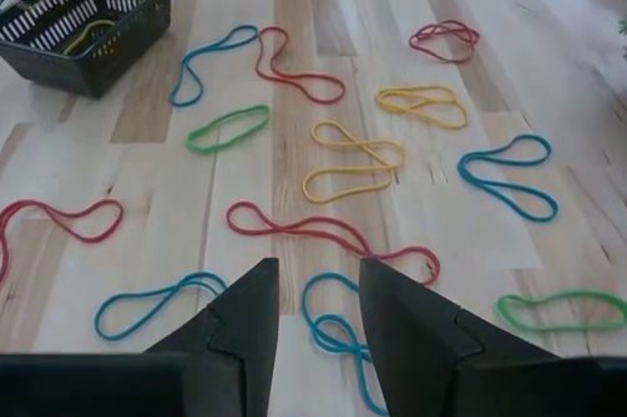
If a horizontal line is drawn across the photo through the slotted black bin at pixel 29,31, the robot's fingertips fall below it.
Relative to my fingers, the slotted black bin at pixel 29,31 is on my left.
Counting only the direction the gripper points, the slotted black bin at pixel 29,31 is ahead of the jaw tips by 0.308 m.
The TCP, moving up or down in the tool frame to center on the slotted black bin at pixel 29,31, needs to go 0.075 m up.
